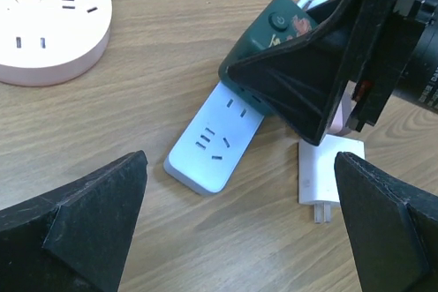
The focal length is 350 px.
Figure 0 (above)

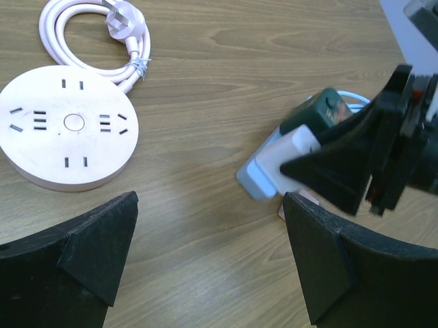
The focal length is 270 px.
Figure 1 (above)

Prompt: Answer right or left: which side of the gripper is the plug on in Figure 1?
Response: left

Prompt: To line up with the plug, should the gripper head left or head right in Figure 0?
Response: right

